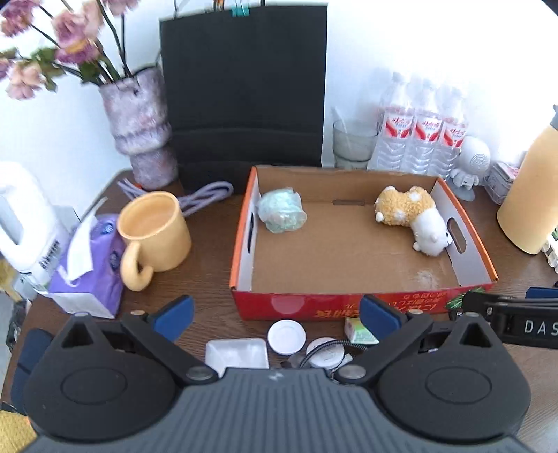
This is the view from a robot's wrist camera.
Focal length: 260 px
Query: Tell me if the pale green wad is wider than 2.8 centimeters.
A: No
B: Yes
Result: B
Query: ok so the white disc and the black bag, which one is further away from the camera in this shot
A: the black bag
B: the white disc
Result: A
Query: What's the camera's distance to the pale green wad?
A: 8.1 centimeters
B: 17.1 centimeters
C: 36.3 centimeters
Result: C
